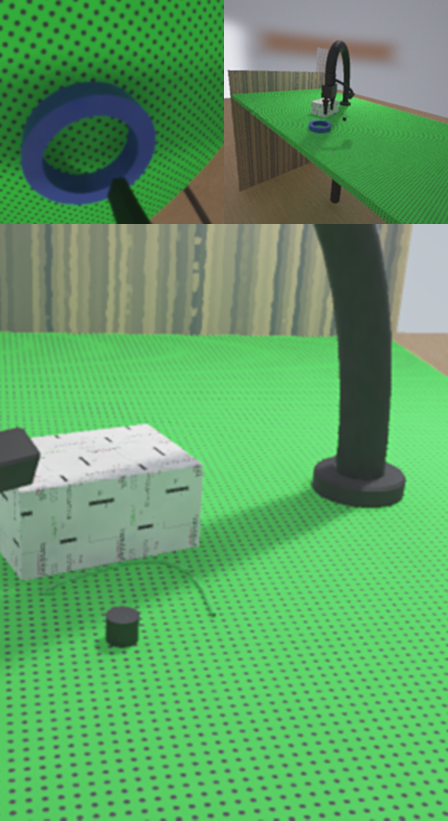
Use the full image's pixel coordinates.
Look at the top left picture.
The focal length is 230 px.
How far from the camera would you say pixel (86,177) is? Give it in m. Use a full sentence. From the viewpoint of this photo, pixel (86,177) is 0.211 m away.
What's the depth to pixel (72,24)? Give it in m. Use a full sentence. The camera is separated from pixel (72,24) by 0.147 m.
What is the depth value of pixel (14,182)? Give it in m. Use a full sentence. Seen from the camera, pixel (14,182) lies at a depth of 0.196 m.
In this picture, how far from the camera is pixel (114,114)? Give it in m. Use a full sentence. From where the picture was taken, pixel (114,114) is about 0.162 m away.
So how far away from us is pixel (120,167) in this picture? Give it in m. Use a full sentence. Pixel (120,167) sits 0.205 m from the camera.
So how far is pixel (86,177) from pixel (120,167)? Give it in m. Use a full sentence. Measured point to point, pixel (86,177) and pixel (120,167) are 0.033 m apart.
